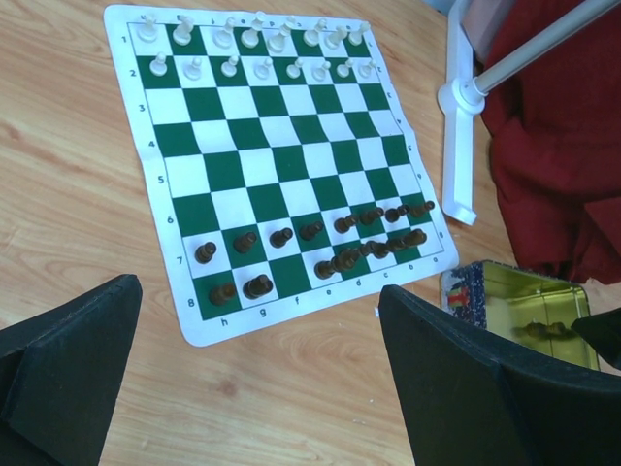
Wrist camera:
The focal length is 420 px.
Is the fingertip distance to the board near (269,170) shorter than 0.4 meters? yes
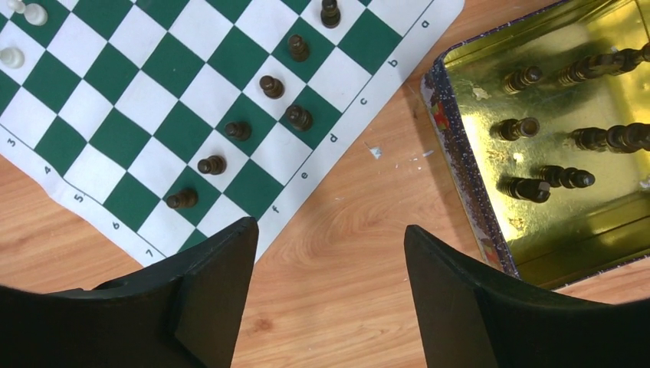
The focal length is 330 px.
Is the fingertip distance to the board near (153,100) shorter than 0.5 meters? yes
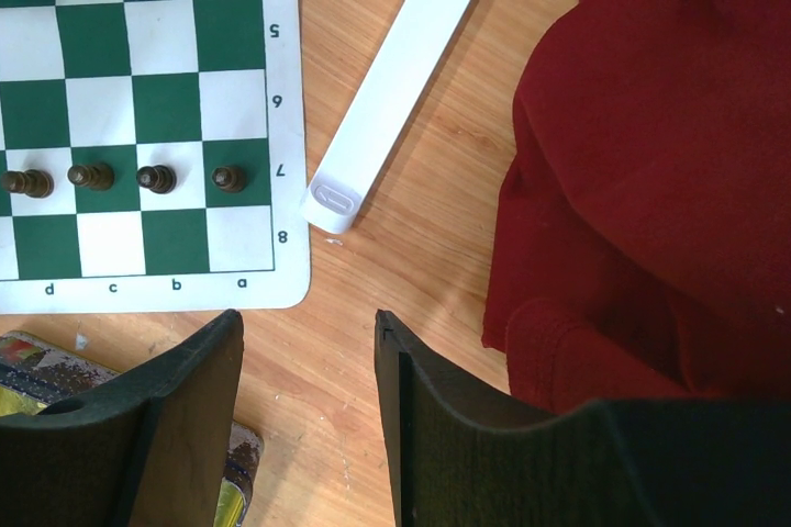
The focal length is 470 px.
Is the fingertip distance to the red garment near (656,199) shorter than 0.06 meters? no
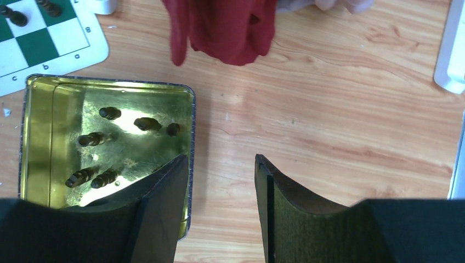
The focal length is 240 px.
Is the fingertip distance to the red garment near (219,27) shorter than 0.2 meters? yes
